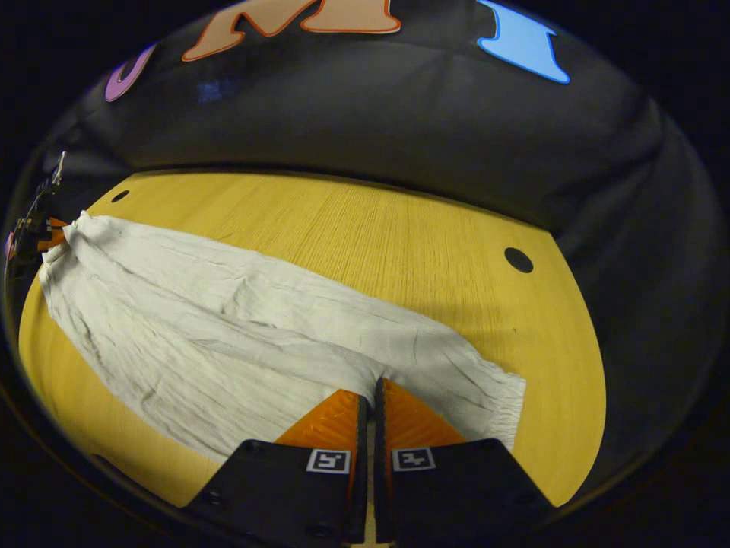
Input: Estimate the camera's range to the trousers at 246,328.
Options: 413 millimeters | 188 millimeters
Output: 188 millimeters
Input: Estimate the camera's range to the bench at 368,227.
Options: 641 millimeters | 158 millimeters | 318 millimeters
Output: 318 millimeters
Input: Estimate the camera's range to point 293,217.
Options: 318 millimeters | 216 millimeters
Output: 318 millimeters
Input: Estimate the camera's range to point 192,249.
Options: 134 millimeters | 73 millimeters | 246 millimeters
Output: 246 millimeters
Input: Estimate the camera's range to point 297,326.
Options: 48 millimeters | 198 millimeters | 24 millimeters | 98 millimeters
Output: 198 millimeters
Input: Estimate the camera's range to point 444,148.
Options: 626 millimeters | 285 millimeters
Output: 285 millimeters
